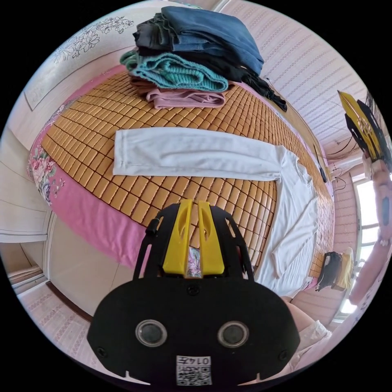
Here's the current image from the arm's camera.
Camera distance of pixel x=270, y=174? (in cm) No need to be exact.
35 cm
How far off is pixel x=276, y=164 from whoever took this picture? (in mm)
391 mm
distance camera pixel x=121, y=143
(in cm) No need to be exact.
22 cm
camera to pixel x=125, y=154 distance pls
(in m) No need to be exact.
0.22 m
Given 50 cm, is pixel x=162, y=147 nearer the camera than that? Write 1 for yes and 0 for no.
1
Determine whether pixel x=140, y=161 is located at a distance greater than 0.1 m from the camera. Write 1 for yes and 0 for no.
1
